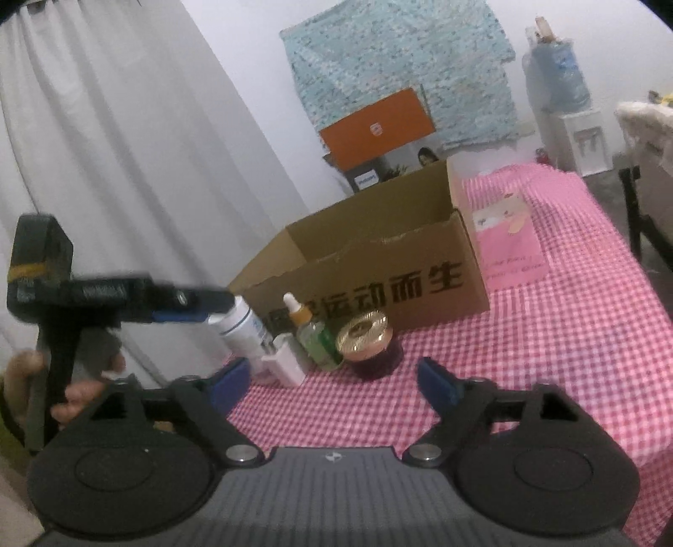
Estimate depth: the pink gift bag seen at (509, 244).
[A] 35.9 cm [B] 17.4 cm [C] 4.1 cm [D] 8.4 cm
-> [A]
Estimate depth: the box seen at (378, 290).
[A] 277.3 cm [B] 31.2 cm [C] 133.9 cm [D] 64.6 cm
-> [B]
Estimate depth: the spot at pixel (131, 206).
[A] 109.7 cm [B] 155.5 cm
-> [A]
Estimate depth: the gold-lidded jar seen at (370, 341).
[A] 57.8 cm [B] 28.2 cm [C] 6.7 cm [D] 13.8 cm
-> [B]
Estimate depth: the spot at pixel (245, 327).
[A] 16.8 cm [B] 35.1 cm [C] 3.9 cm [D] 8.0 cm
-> [B]
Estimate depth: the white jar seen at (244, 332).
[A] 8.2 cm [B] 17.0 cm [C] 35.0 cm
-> [C]
